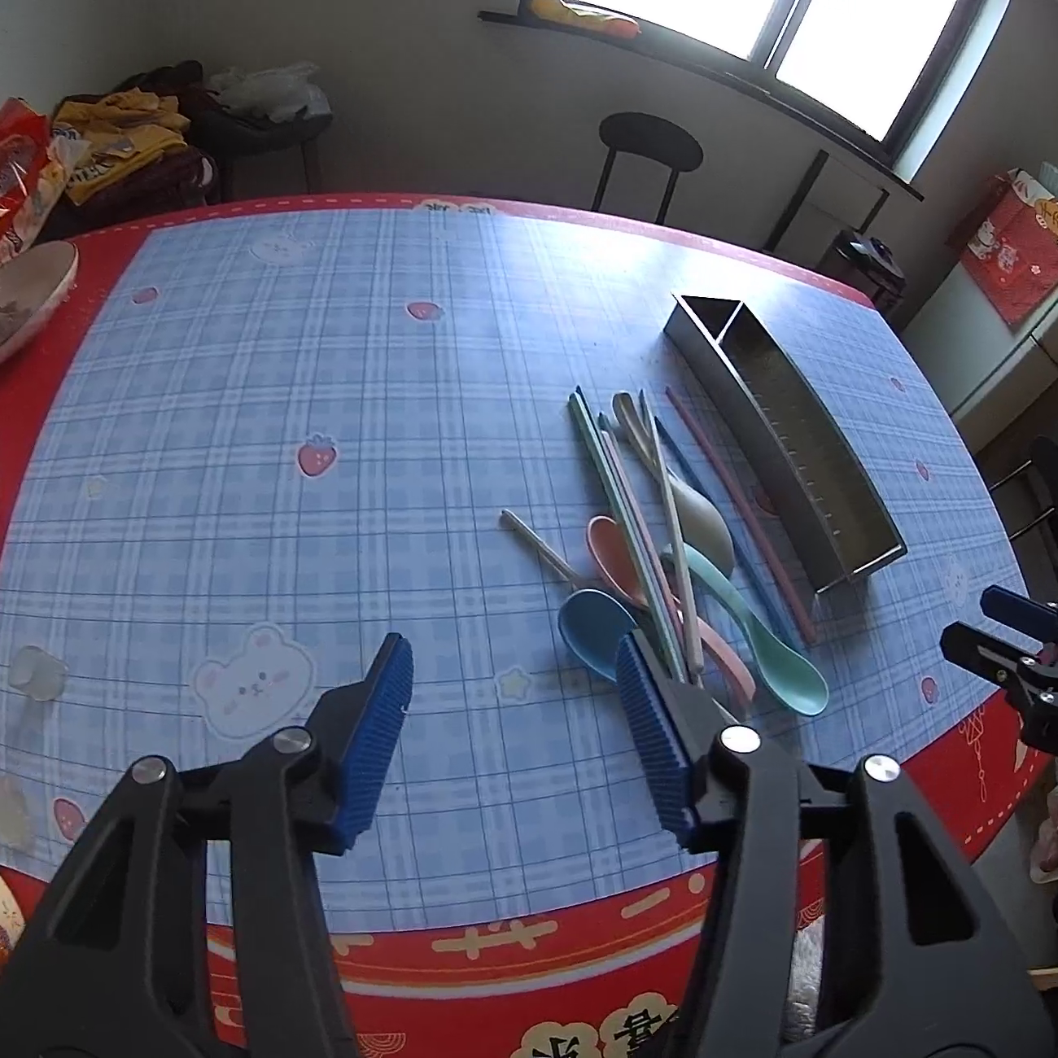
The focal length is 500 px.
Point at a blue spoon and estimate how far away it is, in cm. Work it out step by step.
Pixel: (595, 622)
Edge pixels: (576, 656), (621, 606)
Size in the image = sqrt((621 - 576)^2 + (656 - 606)^2) = 67 px
Real size: about 3.6 cm
Depth = focal length * real size / size in the image = 500 * 3.6 / 67 = 26.9 cm
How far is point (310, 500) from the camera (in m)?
0.279
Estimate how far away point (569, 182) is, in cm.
109.5
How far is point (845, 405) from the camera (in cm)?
45.6
